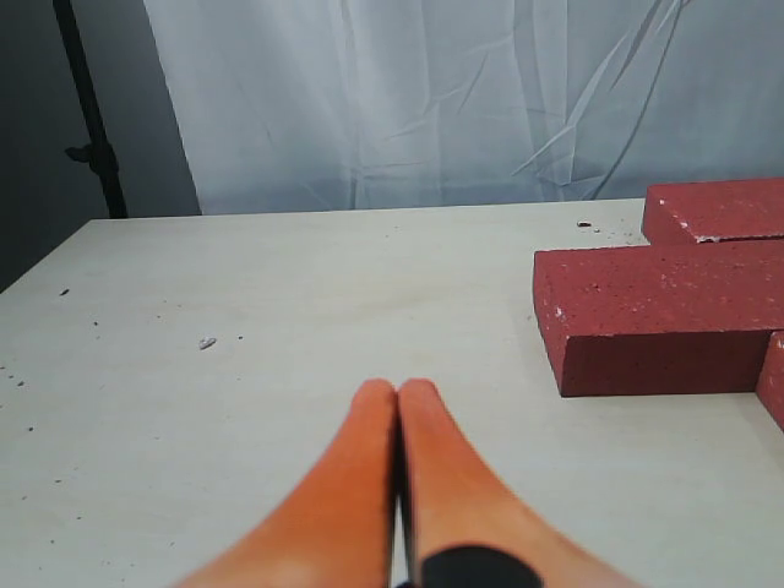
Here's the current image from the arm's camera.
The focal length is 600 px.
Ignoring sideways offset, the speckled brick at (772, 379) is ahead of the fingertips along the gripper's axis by 22.6 cm.
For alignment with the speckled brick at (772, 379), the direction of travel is right.
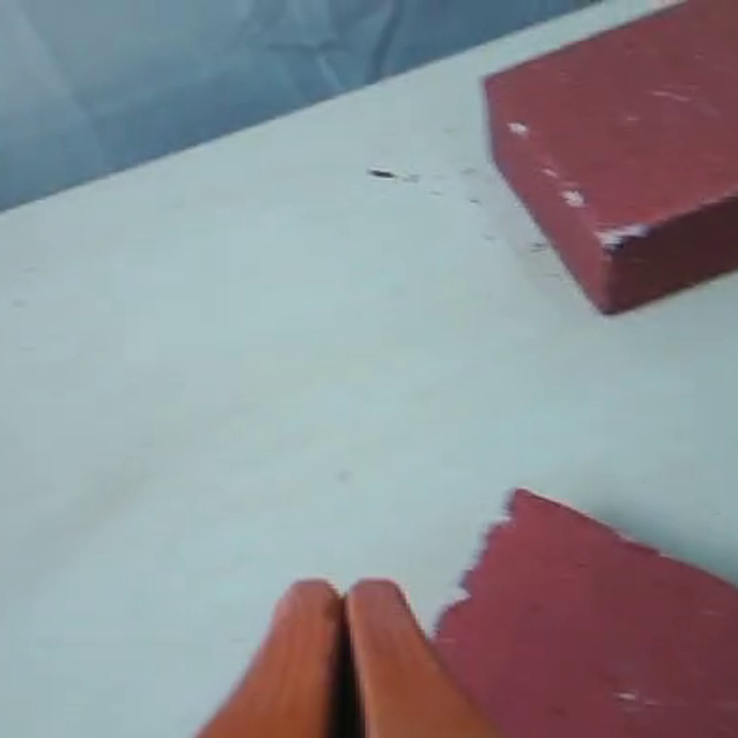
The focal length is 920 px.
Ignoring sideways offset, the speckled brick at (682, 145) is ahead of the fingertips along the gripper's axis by 30.8 cm.
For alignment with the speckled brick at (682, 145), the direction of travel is right.
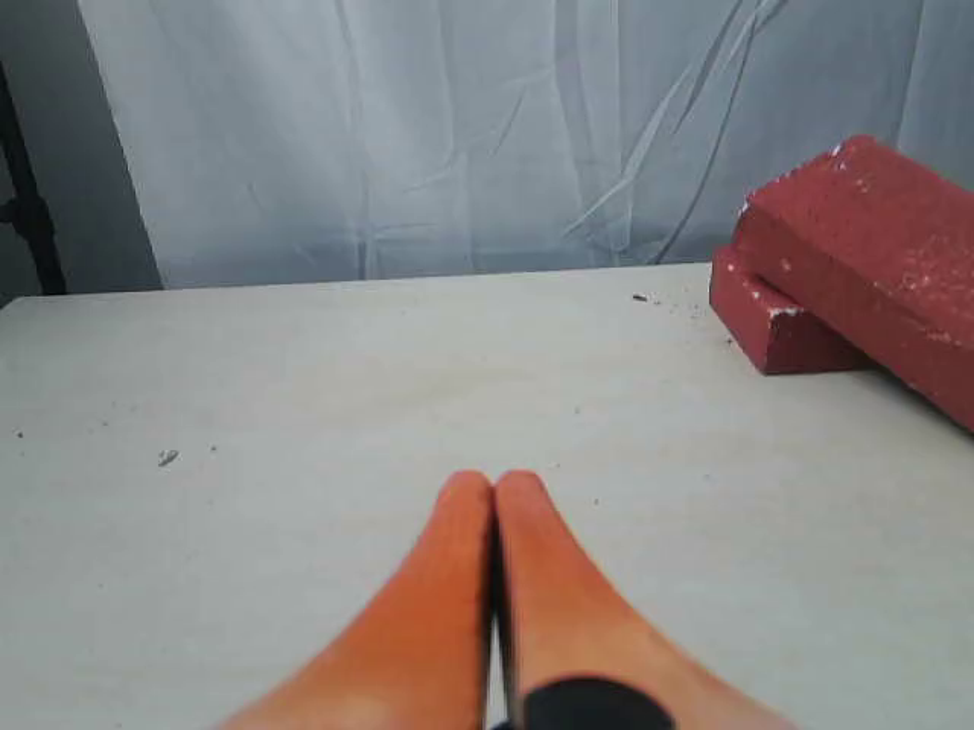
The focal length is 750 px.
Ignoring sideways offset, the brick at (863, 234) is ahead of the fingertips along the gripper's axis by 36.5 cm.
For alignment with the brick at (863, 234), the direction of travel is right.
